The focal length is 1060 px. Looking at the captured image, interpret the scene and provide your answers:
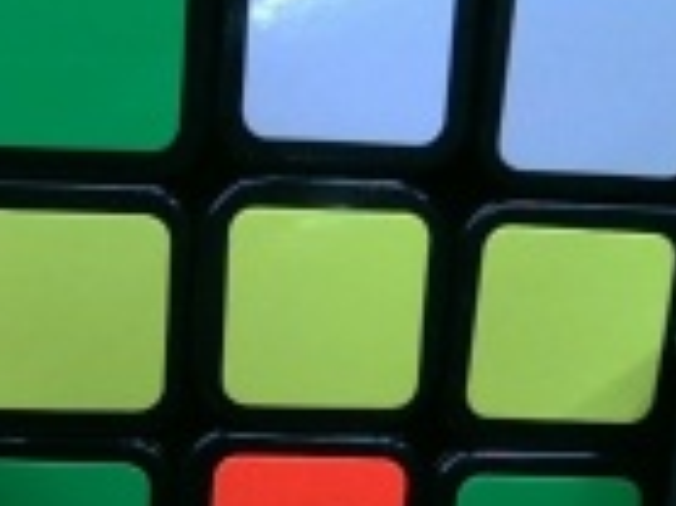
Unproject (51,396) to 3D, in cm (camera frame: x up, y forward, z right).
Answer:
(-1.1, 8.1, -2.3)

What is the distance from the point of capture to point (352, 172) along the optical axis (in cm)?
8.2

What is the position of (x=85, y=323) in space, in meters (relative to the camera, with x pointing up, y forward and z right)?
(-0.005, 0.080, -0.020)

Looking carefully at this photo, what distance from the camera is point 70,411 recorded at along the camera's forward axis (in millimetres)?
81

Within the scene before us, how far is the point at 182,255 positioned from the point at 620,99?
0.115 ft

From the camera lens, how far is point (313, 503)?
8.4cm

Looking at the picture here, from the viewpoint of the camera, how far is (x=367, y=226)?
0.082m

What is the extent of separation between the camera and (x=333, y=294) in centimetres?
8.3

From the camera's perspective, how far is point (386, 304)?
83 mm

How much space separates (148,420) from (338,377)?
0.015 meters

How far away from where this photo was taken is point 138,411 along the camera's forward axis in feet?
0.269

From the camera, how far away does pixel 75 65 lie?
0.077 metres

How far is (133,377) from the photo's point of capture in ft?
0.268

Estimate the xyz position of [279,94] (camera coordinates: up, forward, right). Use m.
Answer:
(0.012, 0.080, -0.005)

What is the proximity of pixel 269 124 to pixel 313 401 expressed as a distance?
22mm
